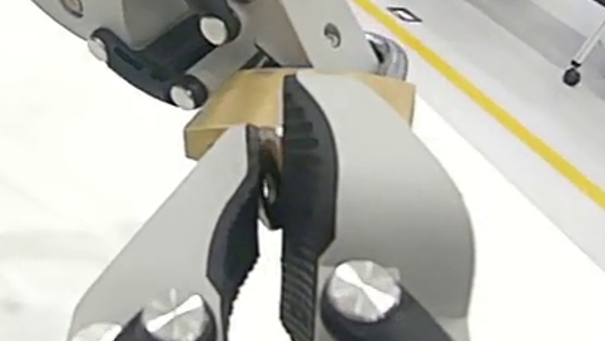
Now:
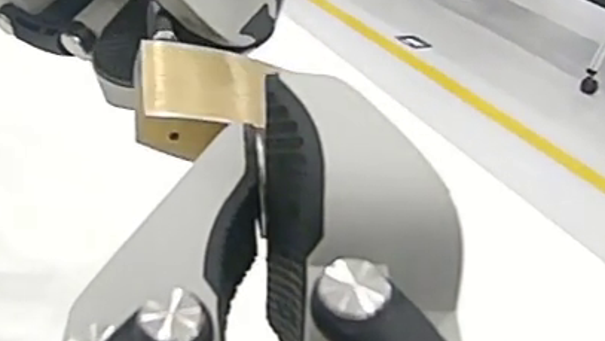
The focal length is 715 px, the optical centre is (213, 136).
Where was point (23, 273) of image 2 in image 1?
[21, 238]
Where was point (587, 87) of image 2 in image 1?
[570, 78]
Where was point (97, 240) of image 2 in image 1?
[99, 208]
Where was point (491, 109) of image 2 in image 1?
[472, 91]
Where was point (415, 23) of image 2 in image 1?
out of view
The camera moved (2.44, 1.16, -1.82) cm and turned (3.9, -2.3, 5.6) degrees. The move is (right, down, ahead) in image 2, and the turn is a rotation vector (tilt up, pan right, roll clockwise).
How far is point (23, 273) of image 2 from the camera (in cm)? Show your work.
Match in image 1: (21, 238)
Lens distortion: small
Without the rotation = (21, 238) rotated by (-3.9, 2.3, -5.6) degrees = (62, 304)
Shift in x = 62 - 23 = 39 px
Pixels from centre = 62 - 213 = -151 px
Depth = (focal length × move right - pixels from centre × move ahead) / shift = (715 × 2.44 - (-151) × (-1.82)) / 39 = (1744.6 - 274.82) / 39 = 1469.78 / 39 = 37.7 cm
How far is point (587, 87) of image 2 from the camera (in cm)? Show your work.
Match in image 1: (570, 78)
Lens distortion: too large to triangulate
Depth ≈ 263.5 cm
